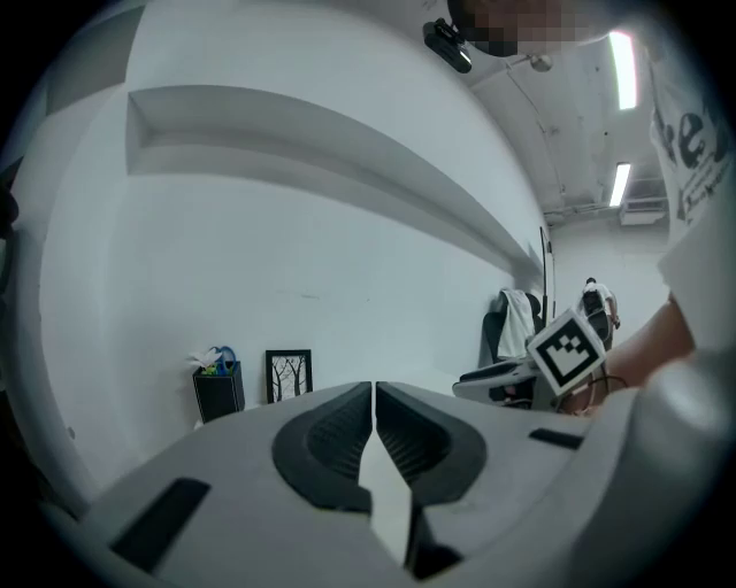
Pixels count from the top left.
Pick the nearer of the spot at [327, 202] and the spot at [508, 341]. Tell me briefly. The spot at [327, 202] is nearer.
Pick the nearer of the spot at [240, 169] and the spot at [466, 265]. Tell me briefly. The spot at [240, 169] is nearer.
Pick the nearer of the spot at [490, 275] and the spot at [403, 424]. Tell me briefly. The spot at [403, 424] is nearer.
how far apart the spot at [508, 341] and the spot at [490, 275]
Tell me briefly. approx 442 millimeters
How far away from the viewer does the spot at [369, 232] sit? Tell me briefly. The depth is 525 millimeters.
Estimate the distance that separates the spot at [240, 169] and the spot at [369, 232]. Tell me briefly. The distance is about 405 millimeters.
